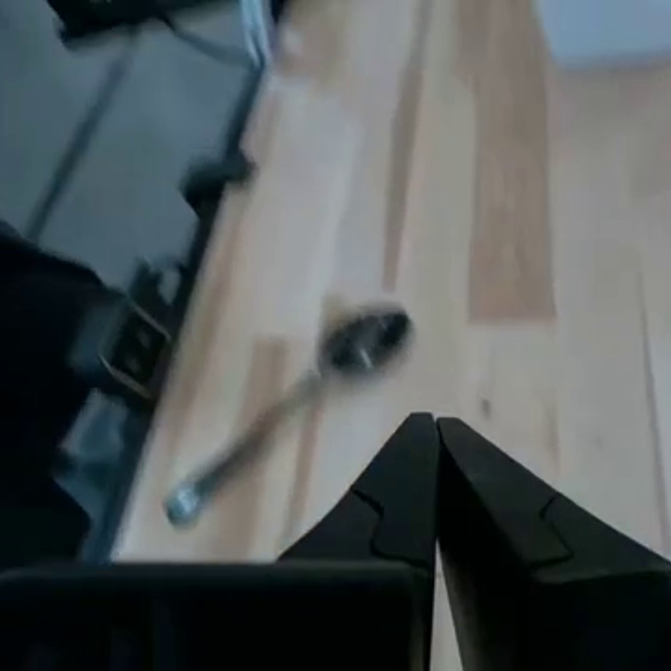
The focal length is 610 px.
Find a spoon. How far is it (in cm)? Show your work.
Position in the image: (362, 345)
Opposite edges: (165, 504), (403, 312)
Size in the image = √((403 − 165)² + (504 − 312)²) = 306 px
Real size ≈ 16.5 cm
Distance = focal length × real size / size in the image = 610 × 16.5 / 306 = 32.9 cm
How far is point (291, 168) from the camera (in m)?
0.442
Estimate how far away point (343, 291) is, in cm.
36.6
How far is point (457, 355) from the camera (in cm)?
32.0
